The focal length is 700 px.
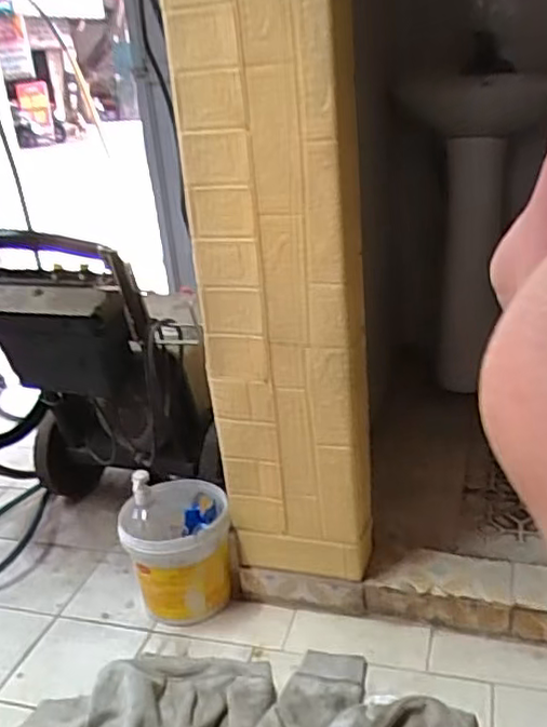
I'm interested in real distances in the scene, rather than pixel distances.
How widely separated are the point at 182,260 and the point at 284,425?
89.1 centimetres

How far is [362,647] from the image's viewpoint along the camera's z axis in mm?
1164

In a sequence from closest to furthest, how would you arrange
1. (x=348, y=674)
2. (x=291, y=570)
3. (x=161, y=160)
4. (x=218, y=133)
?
1. (x=218, y=133)
2. (x=348, y=674)
3. (x=291, y=570)
4. (x=161, y=160)

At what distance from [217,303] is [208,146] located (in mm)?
236

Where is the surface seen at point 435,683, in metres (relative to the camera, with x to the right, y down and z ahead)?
(0.254, 0.503, 1.080)

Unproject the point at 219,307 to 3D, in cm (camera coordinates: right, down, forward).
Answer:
(-8.2, -8.6, 107.4)

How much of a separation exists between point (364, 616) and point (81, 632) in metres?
0.510

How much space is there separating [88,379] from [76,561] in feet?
1.322

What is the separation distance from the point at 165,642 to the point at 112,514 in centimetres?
48.7

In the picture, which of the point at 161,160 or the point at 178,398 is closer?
the point at 178,398

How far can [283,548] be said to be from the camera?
4.029 ft

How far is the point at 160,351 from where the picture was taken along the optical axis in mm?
1270

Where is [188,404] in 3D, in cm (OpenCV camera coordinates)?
(-16.3, 7.9, 133.7)

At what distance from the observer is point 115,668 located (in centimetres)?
106.9

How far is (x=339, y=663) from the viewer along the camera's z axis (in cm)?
113.0

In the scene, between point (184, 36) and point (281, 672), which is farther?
point (281, 672)

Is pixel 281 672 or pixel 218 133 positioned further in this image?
pixel 281 672

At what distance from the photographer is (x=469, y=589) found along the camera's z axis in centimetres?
116.8

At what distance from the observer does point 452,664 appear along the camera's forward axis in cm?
111.7

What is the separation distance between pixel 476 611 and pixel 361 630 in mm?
198

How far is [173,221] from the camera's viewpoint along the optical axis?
186.8 centimetres

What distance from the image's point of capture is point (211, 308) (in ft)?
3.533

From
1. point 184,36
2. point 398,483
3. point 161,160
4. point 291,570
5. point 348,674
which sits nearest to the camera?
point 184,36
